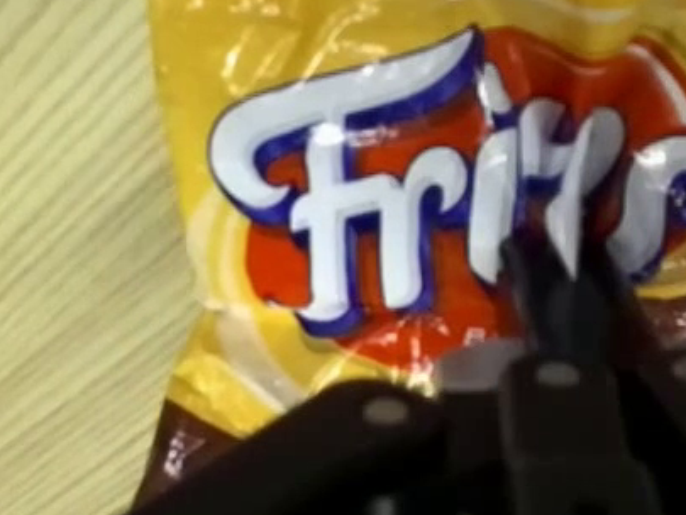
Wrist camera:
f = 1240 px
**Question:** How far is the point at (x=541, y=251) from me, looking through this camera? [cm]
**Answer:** 16.0 cm

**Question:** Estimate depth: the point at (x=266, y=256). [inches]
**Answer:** 6.8 in

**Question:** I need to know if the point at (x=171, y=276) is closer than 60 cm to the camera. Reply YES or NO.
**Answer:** YES

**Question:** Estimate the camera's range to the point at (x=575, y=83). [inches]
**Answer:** 6.3 in

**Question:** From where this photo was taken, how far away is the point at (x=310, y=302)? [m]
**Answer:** 0.174 m

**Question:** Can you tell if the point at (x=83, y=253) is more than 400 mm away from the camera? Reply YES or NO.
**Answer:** NO

